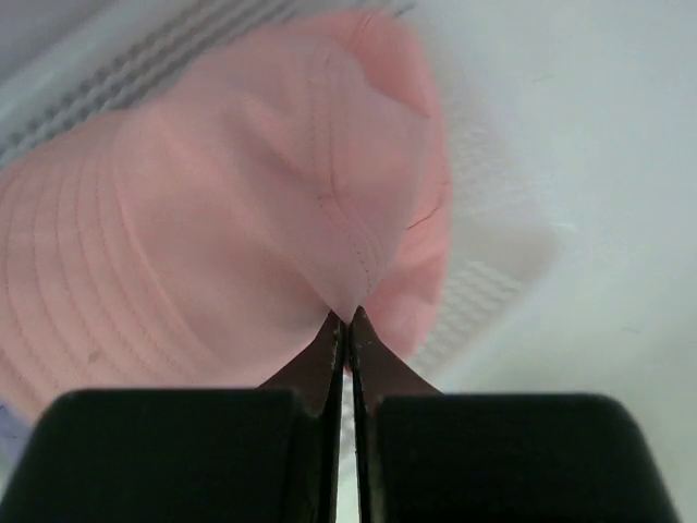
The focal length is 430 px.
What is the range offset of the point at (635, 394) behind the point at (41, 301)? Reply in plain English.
23.7 cm more distance.
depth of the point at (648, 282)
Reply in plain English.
It's about 39.9 cm away.
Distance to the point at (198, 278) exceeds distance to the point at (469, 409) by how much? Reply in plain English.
The point at (198, 278) sits 15.3 cm further back.
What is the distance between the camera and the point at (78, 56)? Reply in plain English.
Roughly 19.8 cm from the viewpoint.
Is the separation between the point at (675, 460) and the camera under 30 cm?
no
